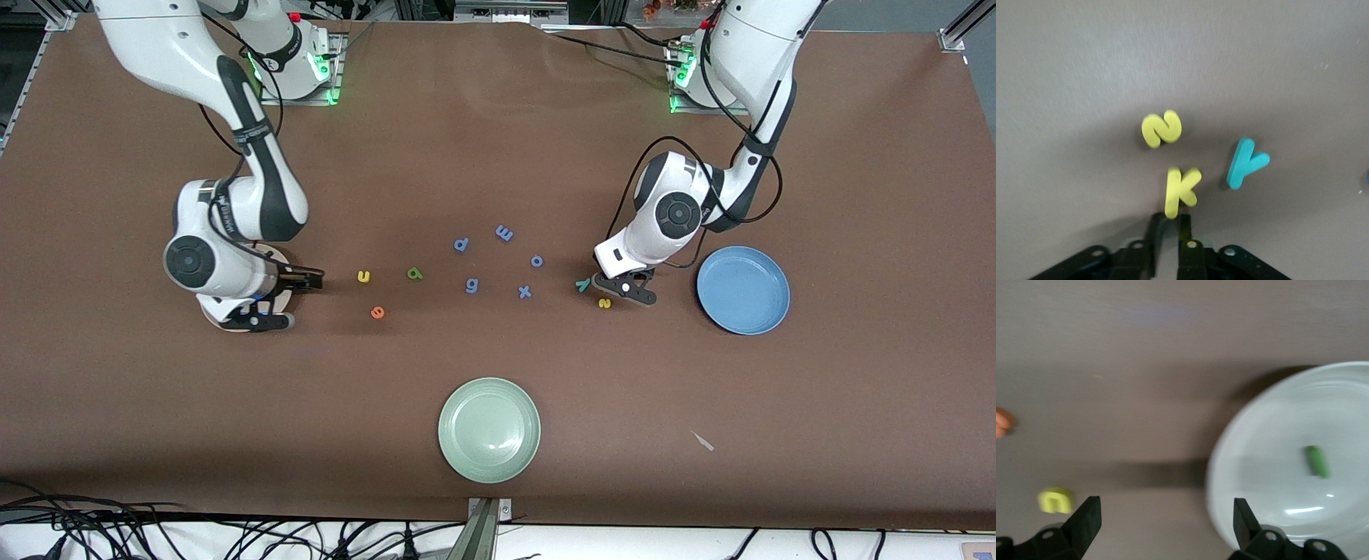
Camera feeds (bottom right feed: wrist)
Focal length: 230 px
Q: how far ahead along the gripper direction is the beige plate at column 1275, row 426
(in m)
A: Moving straight along its axis, the tool tip reaches the level of the beige plate at column 1275, row 426 after 0.030 m.
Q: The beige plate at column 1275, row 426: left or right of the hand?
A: To line up with the beige plate at column 1275, row 426, the gripper must shift right.
